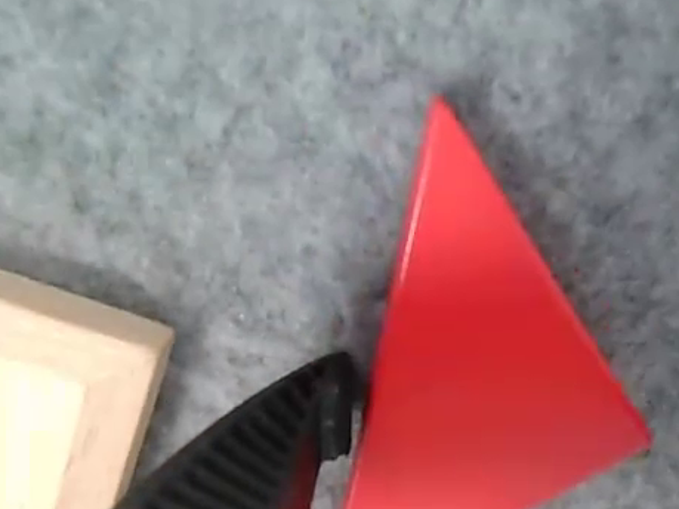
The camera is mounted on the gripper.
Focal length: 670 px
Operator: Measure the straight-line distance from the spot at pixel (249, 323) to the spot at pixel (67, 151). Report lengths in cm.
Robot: approximately 4.0 cm
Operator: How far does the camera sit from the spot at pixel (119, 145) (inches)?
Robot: approximately 4.3 in
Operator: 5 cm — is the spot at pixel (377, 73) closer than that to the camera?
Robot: no
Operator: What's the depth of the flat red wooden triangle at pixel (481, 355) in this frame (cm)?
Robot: approximately 10.7 cm
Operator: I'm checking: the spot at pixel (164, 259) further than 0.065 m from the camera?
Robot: yes
